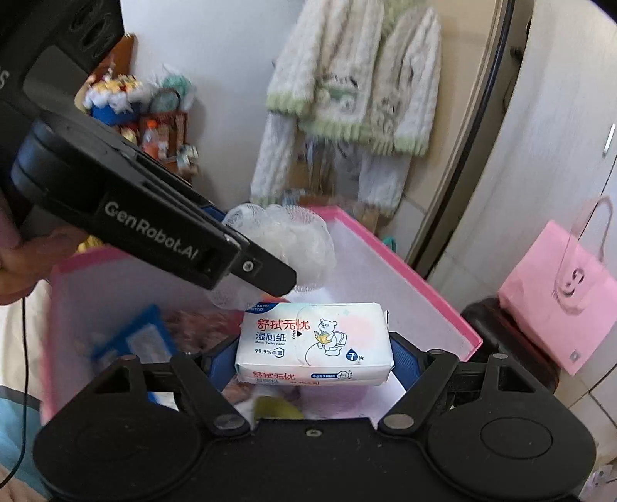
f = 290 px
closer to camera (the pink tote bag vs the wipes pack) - The wipes pack
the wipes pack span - 7.0cm
